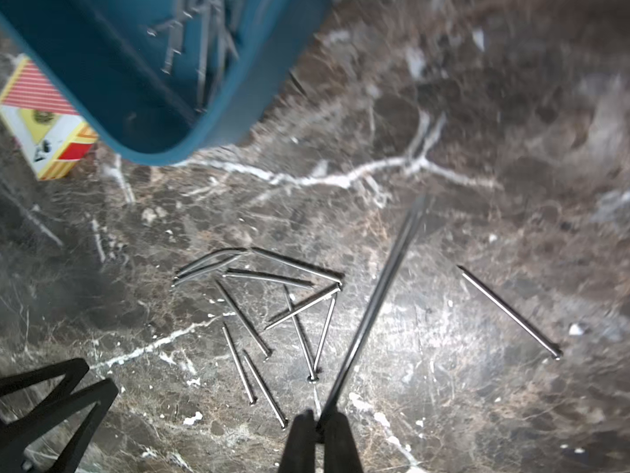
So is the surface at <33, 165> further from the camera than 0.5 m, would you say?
nope
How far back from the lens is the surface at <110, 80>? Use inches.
7.4
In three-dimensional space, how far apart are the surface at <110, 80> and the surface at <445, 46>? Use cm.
19.6
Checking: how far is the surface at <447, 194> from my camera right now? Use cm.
17.4
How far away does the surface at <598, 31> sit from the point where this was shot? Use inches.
5.5
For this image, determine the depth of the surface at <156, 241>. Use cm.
25.5
